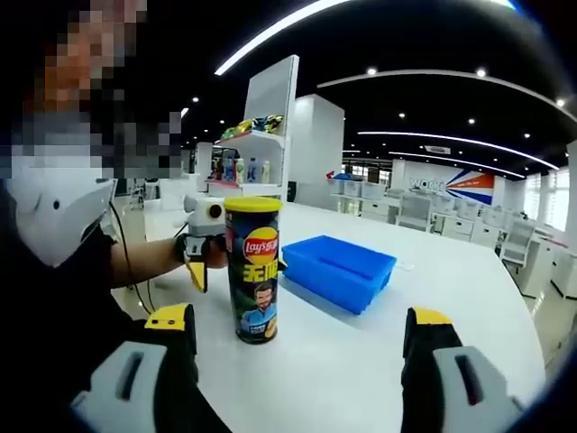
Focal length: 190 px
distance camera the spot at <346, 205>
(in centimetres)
296.5 cm

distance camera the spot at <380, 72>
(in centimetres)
204.2 cm

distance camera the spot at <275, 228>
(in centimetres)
21.0 cm

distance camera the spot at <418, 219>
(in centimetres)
206.5 cm

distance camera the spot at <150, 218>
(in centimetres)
83.3 cm

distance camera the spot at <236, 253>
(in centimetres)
19.6 cm

